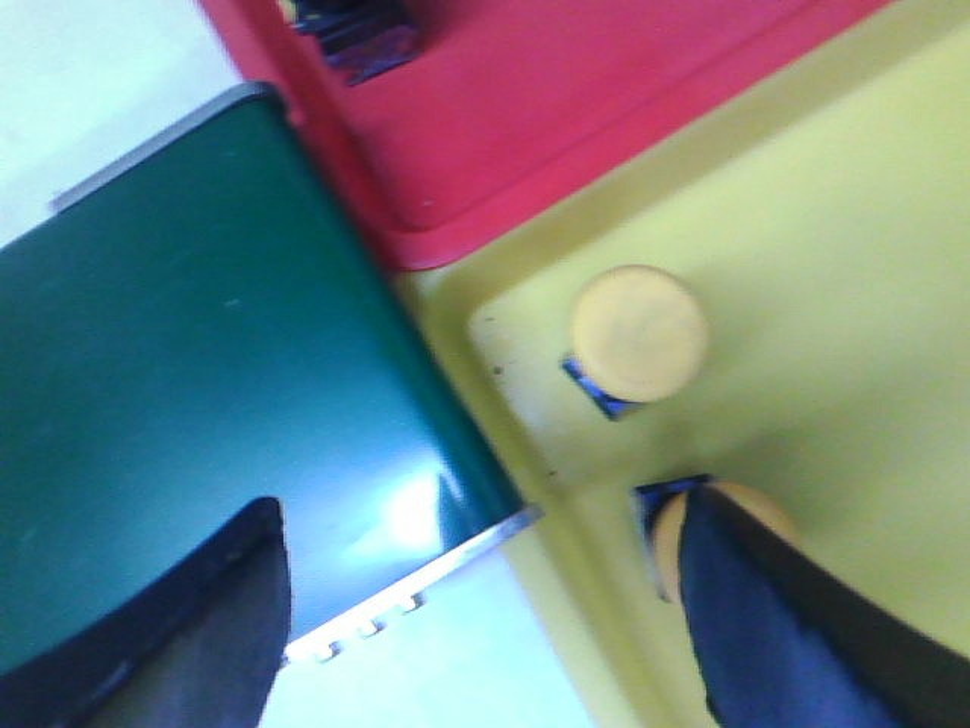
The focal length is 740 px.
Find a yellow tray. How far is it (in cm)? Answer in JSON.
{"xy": [819, 257], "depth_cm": 27.7}
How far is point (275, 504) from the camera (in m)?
0.107
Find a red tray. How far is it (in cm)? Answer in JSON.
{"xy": [532, 106], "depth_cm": 29.7}
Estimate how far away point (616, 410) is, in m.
0.256
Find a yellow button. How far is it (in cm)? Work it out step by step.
Location: (638, 334)
Edge pixels: (585, 287), (680, 389)
Size in the image = √((680 - 585)² + (389 - 287)²) = 139 px
Real size ≈ 3.8 cm
Distance from the camera = focal length × real size / size in the image = 740 × 3.8 / 139 = 20.2 cm
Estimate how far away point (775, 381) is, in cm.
27.3
